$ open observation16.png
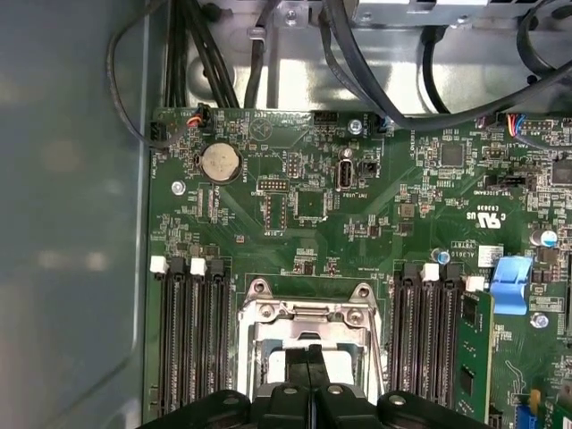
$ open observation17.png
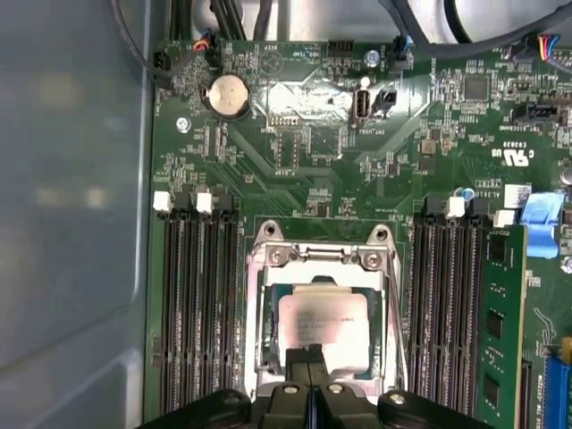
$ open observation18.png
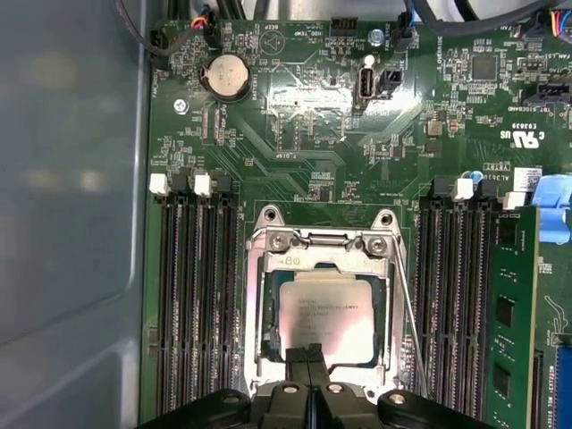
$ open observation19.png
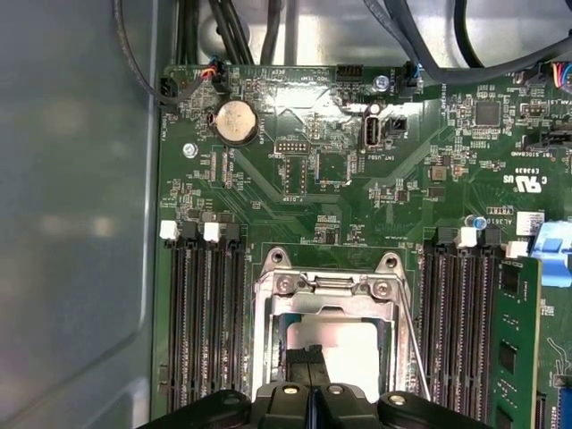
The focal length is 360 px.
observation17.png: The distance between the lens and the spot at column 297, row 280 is 7 inches.
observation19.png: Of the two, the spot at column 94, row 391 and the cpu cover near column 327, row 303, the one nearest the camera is the spot at column 94, row 391.
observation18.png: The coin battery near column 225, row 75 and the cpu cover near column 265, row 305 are 4 inches apart.
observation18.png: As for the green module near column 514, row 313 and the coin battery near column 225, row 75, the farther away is the coin battery.
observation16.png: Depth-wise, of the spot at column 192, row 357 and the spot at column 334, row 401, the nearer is the spot at column 334, row 401.
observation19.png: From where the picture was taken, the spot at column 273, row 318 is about 7 inches away.
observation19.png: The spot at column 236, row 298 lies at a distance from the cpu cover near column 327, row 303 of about 2 inches.
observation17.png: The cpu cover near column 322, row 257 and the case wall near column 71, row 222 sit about 4 inches from each other.
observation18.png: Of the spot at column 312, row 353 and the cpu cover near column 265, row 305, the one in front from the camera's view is the spot at column 312, row 353.
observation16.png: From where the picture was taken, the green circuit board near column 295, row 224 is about 8 inches away.
